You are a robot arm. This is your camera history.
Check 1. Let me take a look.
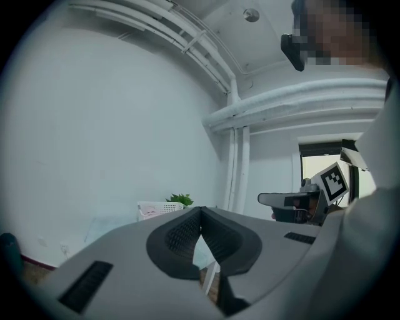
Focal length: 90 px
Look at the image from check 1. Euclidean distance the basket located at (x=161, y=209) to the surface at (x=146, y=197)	20.0 centimetres
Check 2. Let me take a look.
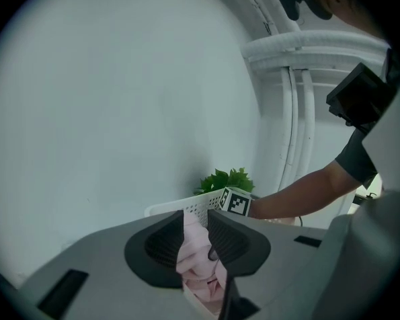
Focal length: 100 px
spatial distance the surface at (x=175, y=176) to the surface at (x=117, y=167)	23.0 centimetres
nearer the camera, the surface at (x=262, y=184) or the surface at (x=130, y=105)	the surface at (x=130, y=105)
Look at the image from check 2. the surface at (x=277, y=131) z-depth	94.2 centimetres
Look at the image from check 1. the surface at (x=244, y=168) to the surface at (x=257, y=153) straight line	34.9 centimetres
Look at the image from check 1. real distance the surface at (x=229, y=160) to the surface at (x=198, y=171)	44.0 centimetres
